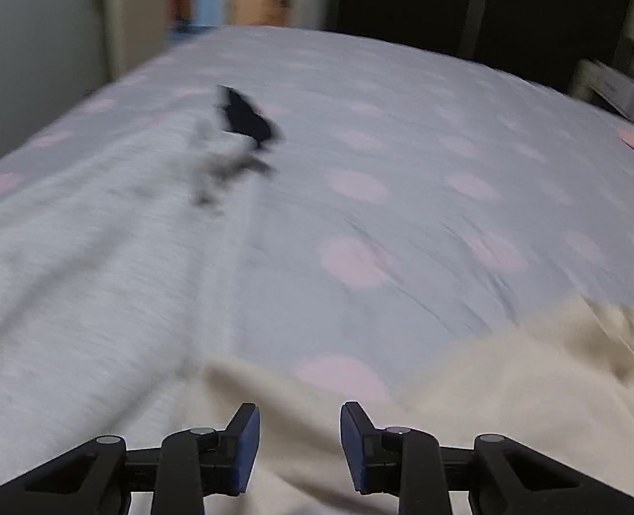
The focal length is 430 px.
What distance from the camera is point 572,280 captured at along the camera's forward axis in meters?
0.460

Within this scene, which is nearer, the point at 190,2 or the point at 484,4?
the point at 484,4

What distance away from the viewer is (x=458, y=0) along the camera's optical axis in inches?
77.04

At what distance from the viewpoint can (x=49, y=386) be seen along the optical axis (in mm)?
221

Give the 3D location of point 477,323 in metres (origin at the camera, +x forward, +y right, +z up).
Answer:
(0.379, 0.150, -0.059)

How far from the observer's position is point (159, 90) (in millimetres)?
788

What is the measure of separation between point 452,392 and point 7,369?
0.327 metres

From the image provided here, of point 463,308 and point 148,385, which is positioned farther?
point 463,308

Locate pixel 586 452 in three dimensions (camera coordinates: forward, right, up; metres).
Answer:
(0.273, 0.222, -0.149)

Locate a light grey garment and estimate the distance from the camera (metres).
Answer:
[32, 284], 0.271 metres

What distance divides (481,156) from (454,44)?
1834 mm

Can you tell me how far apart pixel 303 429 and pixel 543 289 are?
34.0 centimetres

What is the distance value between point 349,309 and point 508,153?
53.4 cm

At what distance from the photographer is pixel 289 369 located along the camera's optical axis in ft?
1.043

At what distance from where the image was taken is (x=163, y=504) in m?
0.064

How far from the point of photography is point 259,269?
39.8cm

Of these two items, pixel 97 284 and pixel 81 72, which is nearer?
pixel 97 284

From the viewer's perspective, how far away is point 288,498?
0.229m

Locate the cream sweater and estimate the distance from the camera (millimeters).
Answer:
[531,404], 308 millimeters
